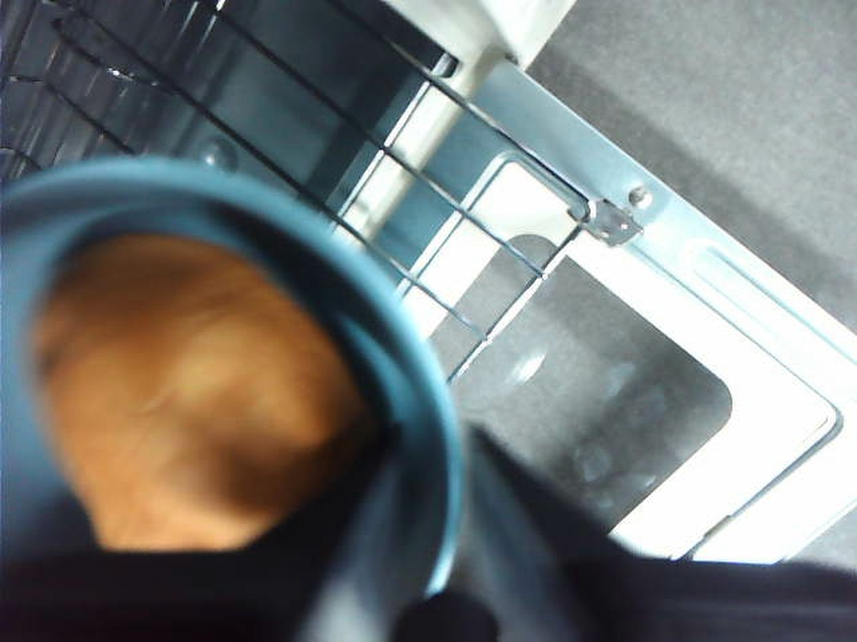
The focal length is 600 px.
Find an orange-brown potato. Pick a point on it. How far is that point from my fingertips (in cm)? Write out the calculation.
Where the fingertips would meet: pixel (438, 435), depth ≈ 13.4 cm
Orange-brown potato: pixel (206, 408), depth ≈ 13.3 cm
Forward = object depth − fingertip depth = 13.3 − 13.4 = -0.1 cm
Right of the fingertips ≈ -5.1 cm
Down from the fingertips ≈ -0.6 cm
Straight-line distance = √(forward² + right² + down²) = √((-0.1)² + (-5.1)² + (-0.6)²) = 5.1 cm
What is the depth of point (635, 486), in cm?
22.7
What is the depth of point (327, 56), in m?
0.209
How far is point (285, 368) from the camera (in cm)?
13.3
